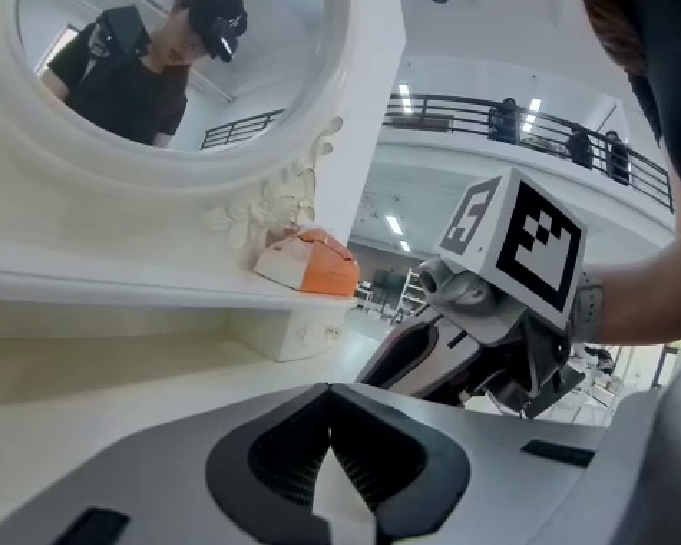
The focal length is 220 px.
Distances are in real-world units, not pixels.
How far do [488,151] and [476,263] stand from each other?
2964 millimetres

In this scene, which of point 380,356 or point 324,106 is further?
point 324,106

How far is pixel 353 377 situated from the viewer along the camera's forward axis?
27.5cm

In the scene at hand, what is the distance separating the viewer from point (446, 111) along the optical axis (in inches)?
101.68

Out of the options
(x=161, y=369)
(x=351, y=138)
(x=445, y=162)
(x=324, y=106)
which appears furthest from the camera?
(x=445, y=162)

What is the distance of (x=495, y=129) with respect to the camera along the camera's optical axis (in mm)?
2177

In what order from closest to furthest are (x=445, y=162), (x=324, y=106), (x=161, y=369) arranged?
(x=161, y=369) < (x=324, y=106) < (x=445, y=162)

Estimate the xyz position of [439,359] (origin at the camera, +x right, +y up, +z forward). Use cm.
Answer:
(5.7, -4.9, 11.4)

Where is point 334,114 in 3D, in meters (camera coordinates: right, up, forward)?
(-0.007, 0.297, 0.356)

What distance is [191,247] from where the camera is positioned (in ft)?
0.714

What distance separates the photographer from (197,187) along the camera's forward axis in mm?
194

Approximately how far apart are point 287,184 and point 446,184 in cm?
307.5

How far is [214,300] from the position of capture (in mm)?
138

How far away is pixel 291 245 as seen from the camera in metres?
0.278

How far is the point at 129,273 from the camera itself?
101 mm

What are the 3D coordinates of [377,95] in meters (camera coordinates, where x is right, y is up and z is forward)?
(0.126, 0.569, 0.587)

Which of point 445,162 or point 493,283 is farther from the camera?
point 445,162

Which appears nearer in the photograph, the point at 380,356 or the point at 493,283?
the point at 493,283

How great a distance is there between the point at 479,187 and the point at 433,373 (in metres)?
0.122

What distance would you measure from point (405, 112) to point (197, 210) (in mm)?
3709

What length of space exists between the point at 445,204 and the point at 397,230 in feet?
3.401

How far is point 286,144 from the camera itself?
289 mm

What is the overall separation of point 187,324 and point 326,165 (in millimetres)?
359
